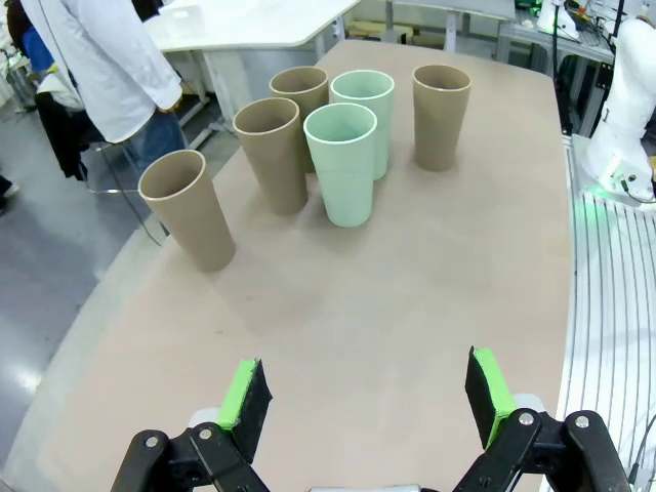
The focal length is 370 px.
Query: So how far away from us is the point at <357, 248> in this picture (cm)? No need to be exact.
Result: Somewhere near 51 cm.
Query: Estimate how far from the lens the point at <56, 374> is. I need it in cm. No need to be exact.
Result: About 137 cm from the camera.
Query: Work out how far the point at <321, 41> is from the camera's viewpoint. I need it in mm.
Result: Roughly 1167 mm.
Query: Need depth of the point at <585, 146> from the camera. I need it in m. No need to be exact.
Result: 0.82 m or so.
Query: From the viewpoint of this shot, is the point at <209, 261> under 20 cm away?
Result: No.
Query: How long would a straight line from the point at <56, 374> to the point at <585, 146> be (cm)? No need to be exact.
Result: About 225 cm apart.
